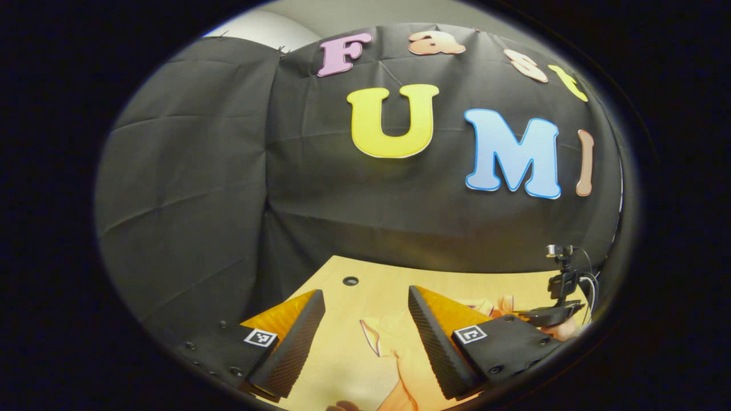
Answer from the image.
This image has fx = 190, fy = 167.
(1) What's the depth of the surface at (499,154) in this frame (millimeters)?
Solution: It's 517 millimeters away.
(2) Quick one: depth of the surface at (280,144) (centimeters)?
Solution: The camera is 88.1 centimeters from the surface at (280,144).
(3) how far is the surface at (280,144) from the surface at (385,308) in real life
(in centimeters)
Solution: They're about 100.3 centimeters apart.
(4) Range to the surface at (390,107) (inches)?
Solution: About 26.2 inches from the camera.
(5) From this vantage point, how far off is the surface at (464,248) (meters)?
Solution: 0.621 meters or so.
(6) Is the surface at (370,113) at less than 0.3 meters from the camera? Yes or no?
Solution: no
